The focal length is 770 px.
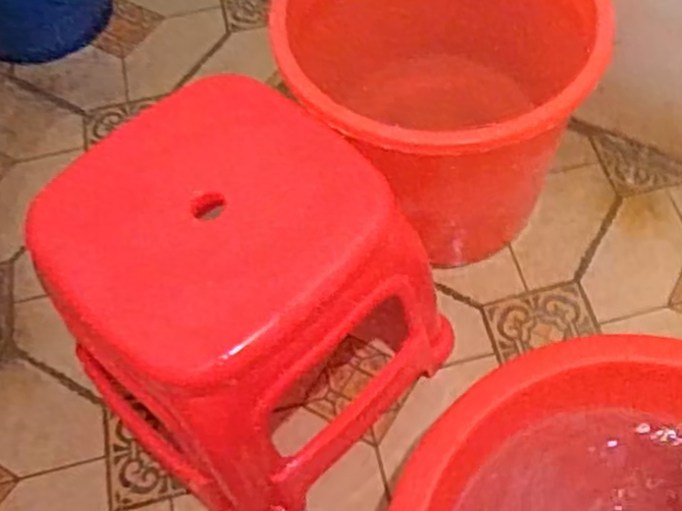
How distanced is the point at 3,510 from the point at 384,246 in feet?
1.552

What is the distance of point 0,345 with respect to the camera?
87.3cm

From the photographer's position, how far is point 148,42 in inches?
42.31

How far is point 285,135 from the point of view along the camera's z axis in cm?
66.3

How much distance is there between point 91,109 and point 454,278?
0.529m

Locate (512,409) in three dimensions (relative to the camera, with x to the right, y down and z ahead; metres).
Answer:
(0.153, 0.137, 0.674)

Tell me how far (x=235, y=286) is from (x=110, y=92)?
0.559 m

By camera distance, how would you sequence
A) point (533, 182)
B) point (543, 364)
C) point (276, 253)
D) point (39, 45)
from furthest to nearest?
point (39, 45) > point (533, 182) > point (543, 364) > point (276, 253)

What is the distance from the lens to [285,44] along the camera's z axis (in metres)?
0.716

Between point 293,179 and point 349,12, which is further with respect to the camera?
point 349,12

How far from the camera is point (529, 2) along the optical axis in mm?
758

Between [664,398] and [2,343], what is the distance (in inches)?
27.01

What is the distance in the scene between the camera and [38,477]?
802 millimetres

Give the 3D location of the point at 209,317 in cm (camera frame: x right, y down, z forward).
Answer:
(-9.6, 4.6, 58.7)

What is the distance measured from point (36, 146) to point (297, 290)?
1.886ft

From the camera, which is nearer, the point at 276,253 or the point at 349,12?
the point at 276,253

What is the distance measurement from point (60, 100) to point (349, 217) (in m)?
0.592

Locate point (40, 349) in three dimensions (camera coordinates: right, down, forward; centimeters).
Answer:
(-32.7, 10.3, 88.9)

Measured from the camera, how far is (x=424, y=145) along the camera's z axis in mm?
644

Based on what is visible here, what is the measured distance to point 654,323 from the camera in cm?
82.6

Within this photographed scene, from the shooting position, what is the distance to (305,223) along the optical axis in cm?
63.1

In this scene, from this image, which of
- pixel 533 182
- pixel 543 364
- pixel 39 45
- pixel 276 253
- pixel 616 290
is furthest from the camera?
pixel 39 45

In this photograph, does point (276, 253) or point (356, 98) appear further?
point (356, 98)
